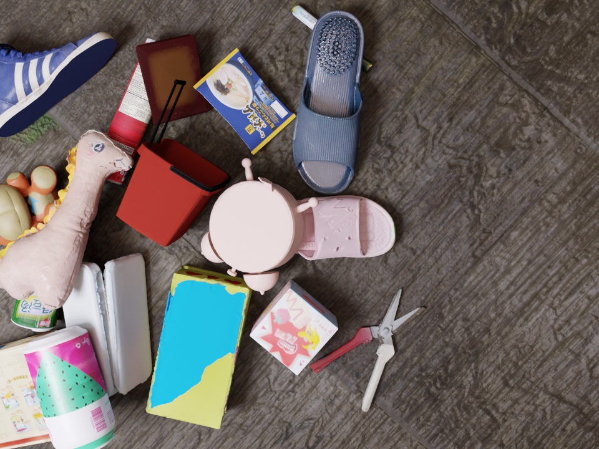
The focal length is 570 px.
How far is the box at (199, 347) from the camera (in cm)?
87.2
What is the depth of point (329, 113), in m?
0.777
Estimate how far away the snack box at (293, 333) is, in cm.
85.5
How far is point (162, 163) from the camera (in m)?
0.751
